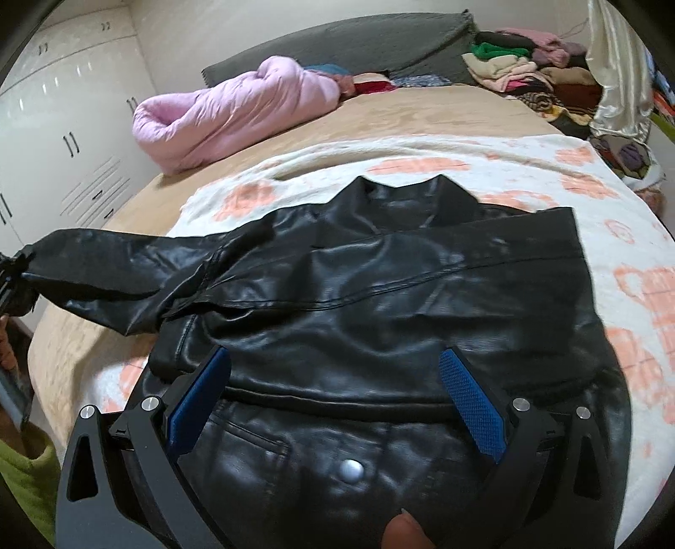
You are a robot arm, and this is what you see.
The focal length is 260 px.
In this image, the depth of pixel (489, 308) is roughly 16.6 cm.
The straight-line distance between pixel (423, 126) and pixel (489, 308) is 64.3 cm.
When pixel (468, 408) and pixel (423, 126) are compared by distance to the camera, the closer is pixel (468, 408).
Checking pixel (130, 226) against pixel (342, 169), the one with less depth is pixel (342, 169).
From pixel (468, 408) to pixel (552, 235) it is 20.4 cm.
